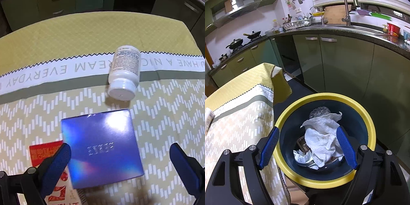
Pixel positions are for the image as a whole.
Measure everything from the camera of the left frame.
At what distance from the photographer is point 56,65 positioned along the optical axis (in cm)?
22.6

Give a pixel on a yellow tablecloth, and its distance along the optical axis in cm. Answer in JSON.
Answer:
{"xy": [84, 36], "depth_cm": 25.0}

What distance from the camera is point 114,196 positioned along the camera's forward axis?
143mm

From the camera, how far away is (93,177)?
111 millimetres

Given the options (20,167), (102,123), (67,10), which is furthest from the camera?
(67,10)

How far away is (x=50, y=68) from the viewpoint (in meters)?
0.224

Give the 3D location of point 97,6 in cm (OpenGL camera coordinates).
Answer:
(-12.2, 136.4, -139.9)

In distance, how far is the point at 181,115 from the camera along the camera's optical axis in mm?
193

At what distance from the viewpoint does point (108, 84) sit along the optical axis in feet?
0.698

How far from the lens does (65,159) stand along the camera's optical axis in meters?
0.103

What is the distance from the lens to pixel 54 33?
9.88 inches

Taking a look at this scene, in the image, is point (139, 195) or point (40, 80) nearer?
point (139, 195)

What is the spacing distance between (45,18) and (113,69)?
165.3cm

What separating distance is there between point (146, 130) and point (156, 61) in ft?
0.491

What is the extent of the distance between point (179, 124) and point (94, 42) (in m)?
0.233

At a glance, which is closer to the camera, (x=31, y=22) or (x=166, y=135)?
(x=166, y=135)

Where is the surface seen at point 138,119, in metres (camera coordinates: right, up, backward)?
(0.056, -0.026, -0.190)

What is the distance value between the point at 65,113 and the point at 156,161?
6.37 inches
